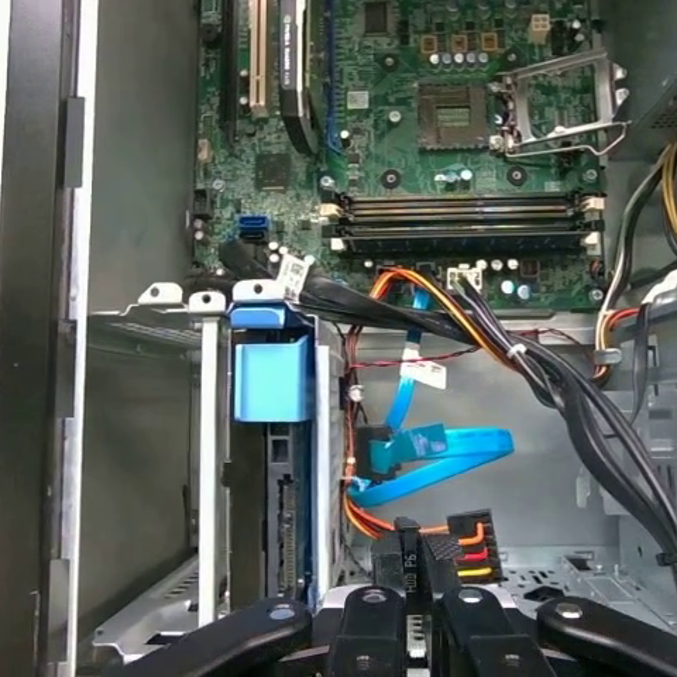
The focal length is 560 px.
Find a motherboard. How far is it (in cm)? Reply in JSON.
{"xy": [358, 127], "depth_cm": 34.0}
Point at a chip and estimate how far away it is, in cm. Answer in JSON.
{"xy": [453, 123], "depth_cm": 33.7}
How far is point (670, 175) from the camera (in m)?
0.31
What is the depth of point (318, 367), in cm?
19.9
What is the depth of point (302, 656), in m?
0.10
